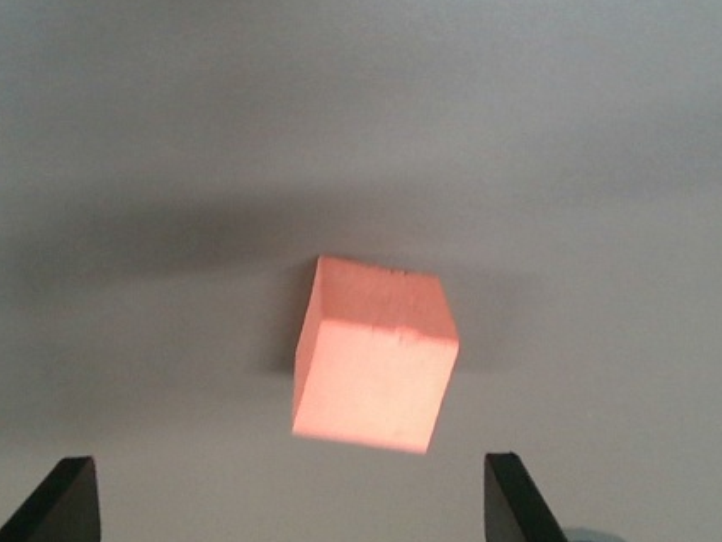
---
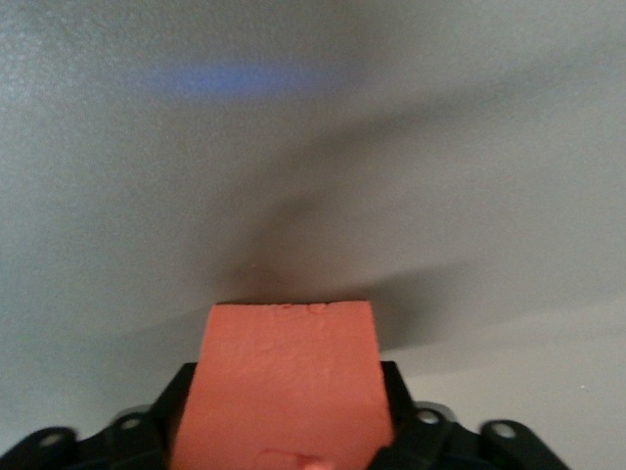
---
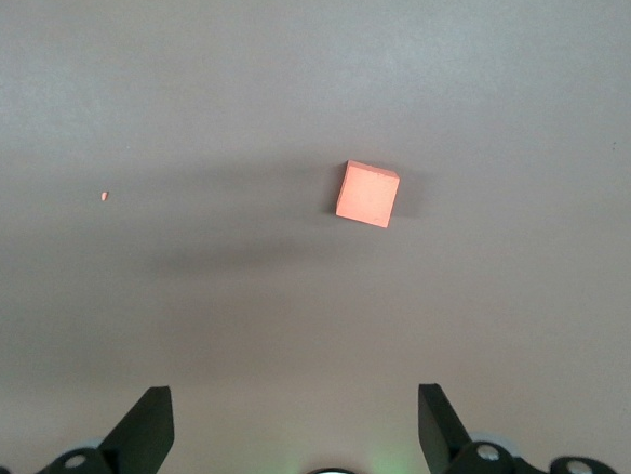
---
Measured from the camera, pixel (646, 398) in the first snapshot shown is 37.9 centimetres away.
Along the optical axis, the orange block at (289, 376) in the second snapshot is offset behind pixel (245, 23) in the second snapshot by 3.2 centimetres.
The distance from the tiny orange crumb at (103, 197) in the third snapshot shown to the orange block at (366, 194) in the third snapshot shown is 35.4 centimetres.
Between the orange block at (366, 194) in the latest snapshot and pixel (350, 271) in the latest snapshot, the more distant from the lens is pixel (350, 271) in the latest snapshot.
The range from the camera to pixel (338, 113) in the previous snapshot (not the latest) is 10.2 centimetres.
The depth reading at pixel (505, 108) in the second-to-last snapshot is 10.2 centimetres.
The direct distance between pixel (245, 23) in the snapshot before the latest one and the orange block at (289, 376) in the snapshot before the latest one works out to 10.0 centimetres.
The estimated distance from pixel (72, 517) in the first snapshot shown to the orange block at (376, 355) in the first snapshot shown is 16.0 centimetres.
